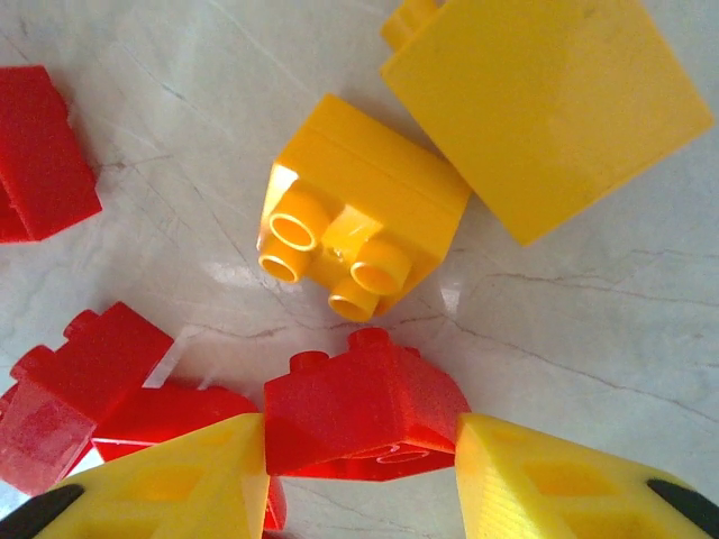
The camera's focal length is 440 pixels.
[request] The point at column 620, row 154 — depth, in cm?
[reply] around 6.6cm
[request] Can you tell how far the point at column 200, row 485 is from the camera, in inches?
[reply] around 2.5in
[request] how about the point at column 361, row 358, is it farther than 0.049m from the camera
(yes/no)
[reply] yes
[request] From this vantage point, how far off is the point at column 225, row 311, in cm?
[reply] around 11.6cm
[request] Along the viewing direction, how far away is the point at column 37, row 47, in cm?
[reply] around 9.3cm
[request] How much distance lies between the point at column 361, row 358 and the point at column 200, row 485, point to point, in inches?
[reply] around 1.5in
